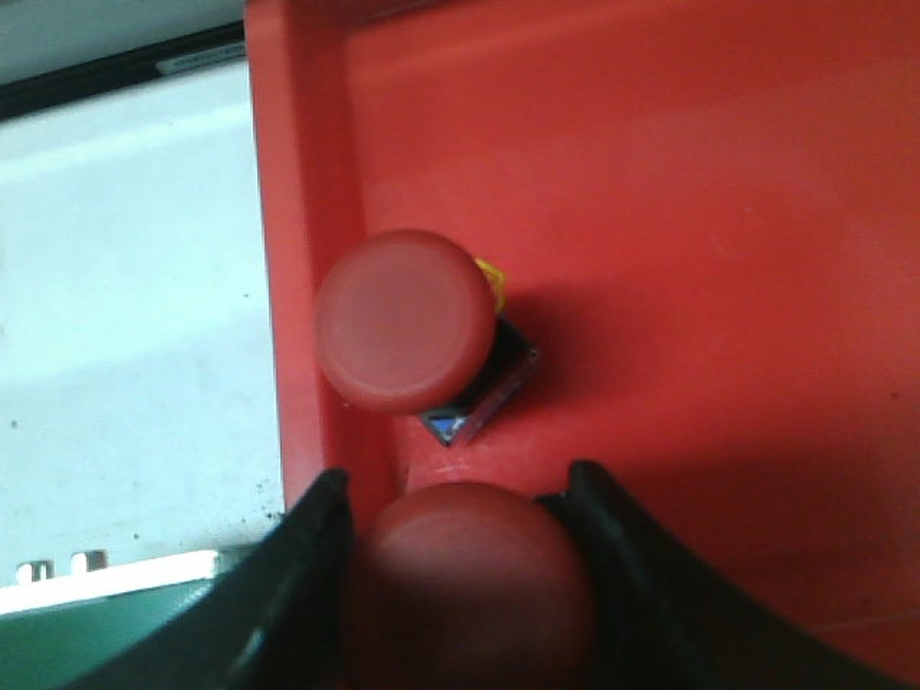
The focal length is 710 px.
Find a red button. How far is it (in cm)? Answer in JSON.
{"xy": [407, 302], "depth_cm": 14.5}
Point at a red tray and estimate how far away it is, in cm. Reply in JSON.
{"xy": [684, 176], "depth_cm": 22.3}
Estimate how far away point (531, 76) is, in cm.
24.2
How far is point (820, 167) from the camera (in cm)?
21.7
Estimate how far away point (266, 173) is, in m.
0.216
